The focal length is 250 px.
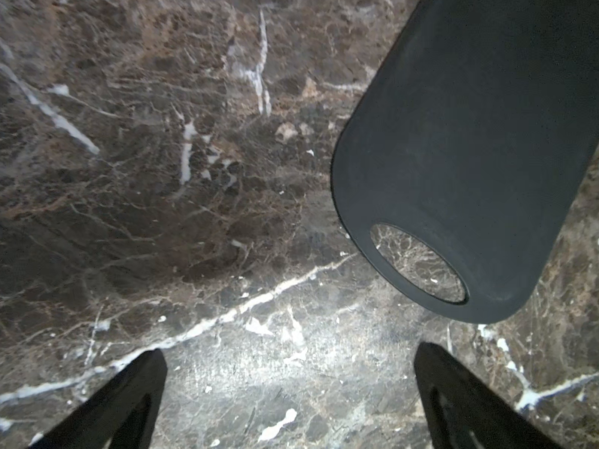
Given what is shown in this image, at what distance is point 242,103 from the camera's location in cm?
17.6

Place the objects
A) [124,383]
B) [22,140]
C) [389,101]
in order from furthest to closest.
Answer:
1. [389,101]
2. [22,140]
3. [124,383]

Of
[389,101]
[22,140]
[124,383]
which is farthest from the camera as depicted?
[389,101]

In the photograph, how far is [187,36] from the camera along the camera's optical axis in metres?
0.166

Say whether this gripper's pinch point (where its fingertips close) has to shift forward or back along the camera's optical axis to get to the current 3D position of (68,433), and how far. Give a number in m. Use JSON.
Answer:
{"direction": "back", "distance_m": 0.038}

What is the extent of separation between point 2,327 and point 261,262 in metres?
0.157

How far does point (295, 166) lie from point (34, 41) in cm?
18.0

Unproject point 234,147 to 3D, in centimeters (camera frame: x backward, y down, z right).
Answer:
(-17.4, -5.1, -4.6)

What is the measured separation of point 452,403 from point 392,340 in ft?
0.442

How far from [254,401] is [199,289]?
8.4 centimetres

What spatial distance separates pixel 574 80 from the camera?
255 mm

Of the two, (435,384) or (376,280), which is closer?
(435,384)

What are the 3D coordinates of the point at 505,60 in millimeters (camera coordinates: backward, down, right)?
(-237, -140, 186)

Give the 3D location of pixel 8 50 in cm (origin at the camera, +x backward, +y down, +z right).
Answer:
(-14.0, -9.9, -17.8)

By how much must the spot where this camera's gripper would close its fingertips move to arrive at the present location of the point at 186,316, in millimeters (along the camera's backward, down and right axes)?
(-69, 9, -70)

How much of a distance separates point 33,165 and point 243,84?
14.0cm

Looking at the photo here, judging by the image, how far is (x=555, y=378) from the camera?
0.788 feet

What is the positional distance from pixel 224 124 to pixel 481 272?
9.37 inches

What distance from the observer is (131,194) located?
0.157 metres

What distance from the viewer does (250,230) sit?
0.177 m

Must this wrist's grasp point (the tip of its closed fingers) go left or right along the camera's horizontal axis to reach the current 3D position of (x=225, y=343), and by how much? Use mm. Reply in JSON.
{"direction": "left", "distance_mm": 46}

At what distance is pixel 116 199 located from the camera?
15.4cm

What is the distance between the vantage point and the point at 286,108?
184 millimetres

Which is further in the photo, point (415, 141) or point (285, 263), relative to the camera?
point (415, 141)

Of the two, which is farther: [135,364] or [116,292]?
[116,292]

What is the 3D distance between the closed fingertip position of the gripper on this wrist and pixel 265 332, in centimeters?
8.9

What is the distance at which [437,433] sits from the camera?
8.6 centimetres
